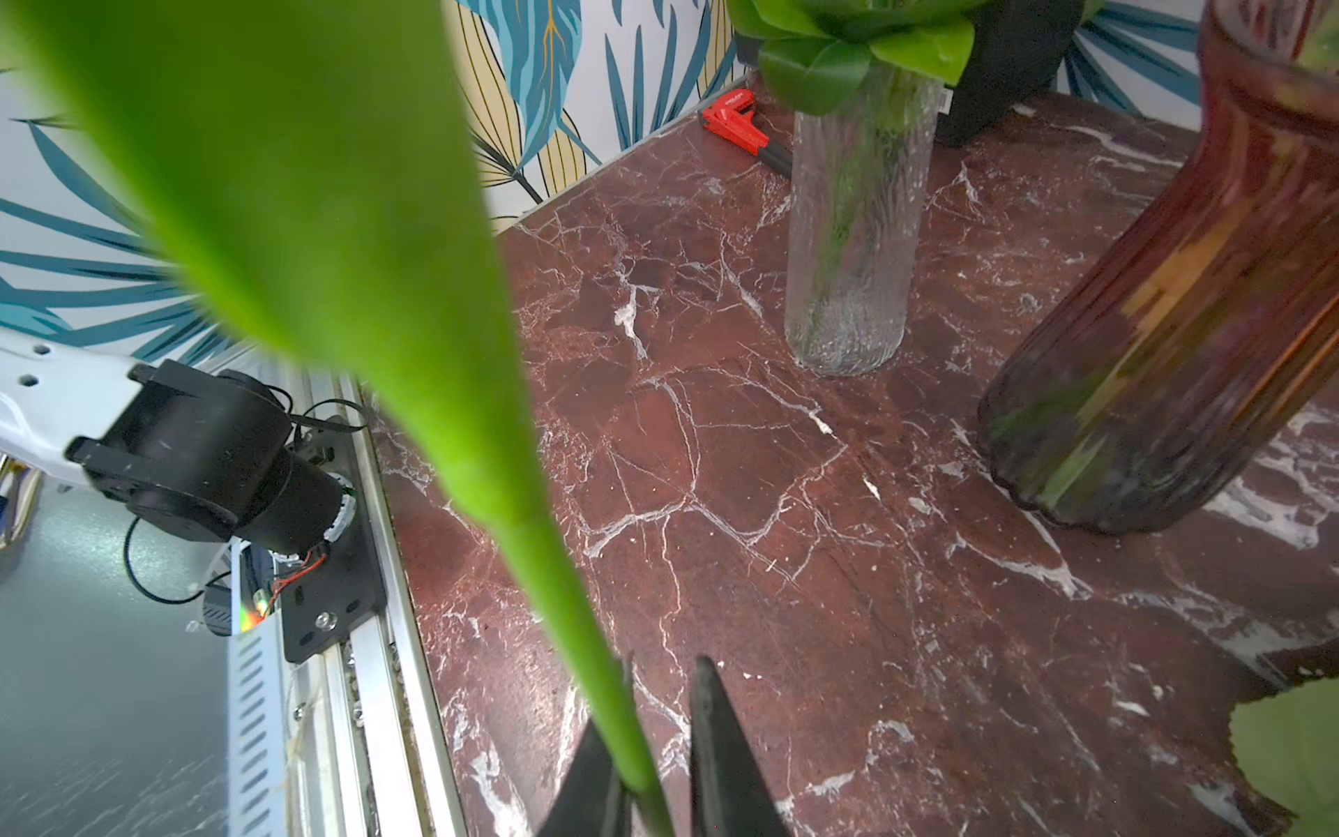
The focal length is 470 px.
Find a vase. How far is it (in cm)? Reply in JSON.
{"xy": [862, 149], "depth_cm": 22.9}
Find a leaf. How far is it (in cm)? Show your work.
Location: (816, 71)
Endpoints: (763, 76), (863, 76)
Size in the image = 863 - 763 = 100 px
True size ≈ 4.1 cm
Distance = focal length · true size / size in the image = 470 · 4.1 / 100 = 19.3 cm
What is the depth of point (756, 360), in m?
0.38
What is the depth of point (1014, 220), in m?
0.39
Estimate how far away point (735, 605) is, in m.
0.29
